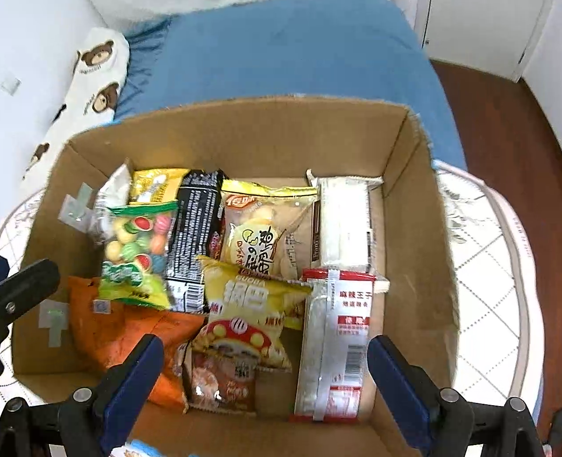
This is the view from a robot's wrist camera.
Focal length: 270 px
What's nearer the camera in this picture, pixel (66, 202) or pixel (268, 347)?
Answer:
Pixel (268, 347)
Please determine how far apart pixel (66, 202) and pixel (61, 351) are. Measure in meters. A rough figure will do.
Answer:
0.14 meters
At what distance from the camera does pixel (87, 261) appear? Measure in meters. A rough figure will do.
Answer:
0.22 meters
